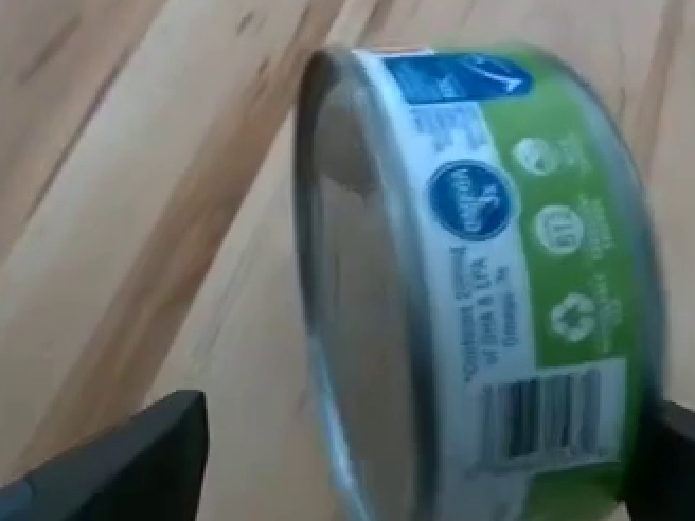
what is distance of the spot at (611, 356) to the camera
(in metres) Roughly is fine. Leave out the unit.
0.08
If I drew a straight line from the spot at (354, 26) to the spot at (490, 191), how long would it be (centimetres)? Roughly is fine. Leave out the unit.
12
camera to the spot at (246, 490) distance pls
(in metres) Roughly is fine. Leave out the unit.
0.14
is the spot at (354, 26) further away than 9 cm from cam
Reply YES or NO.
YES.
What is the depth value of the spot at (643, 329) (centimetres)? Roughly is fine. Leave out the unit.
8
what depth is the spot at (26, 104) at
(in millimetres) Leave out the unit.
174
